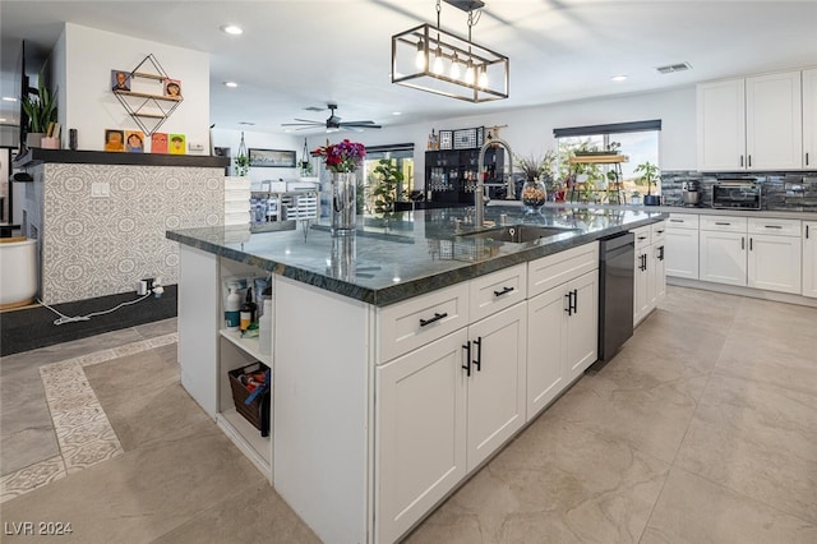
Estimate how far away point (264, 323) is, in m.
1.781
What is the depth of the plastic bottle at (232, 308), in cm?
204.9
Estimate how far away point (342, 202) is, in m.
2.307
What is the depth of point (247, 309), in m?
2.035
